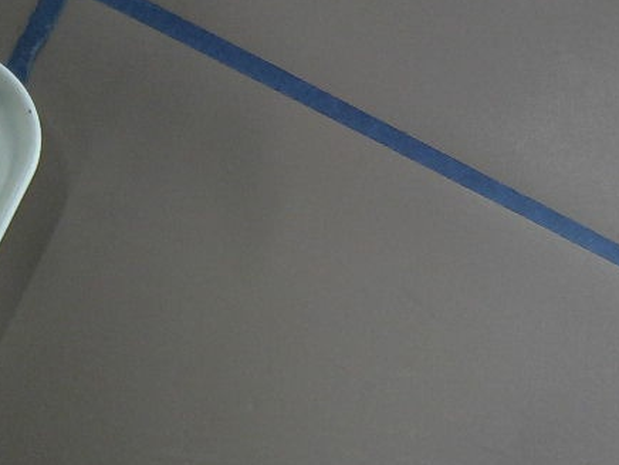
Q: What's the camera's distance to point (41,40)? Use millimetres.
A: It's 281 mm away.
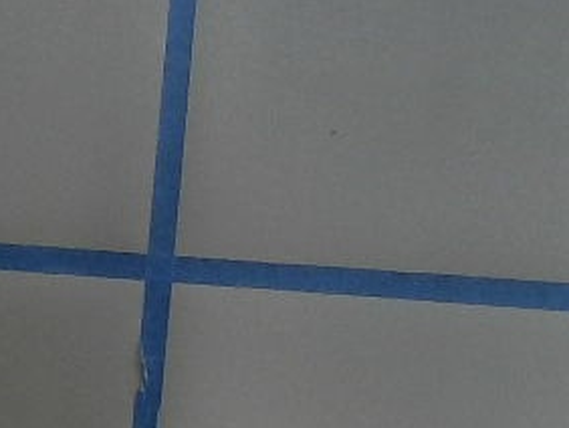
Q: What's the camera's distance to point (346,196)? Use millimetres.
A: It's 350 mm away.
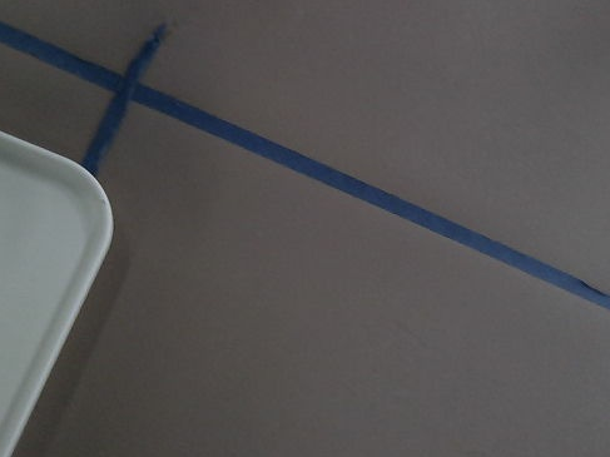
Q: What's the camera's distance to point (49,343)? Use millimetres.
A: It's 272 mm away.
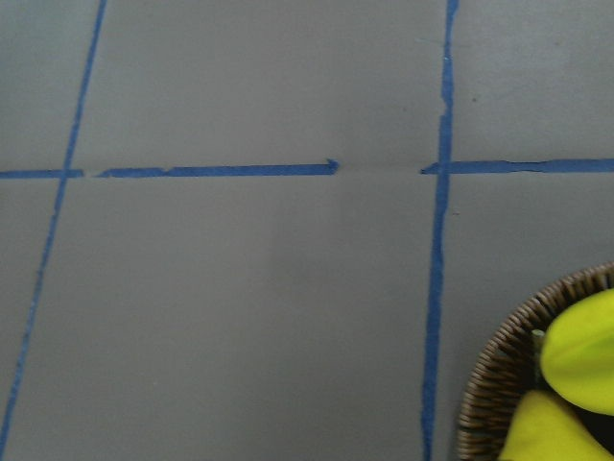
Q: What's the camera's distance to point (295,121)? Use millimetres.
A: It's 406 mm away.
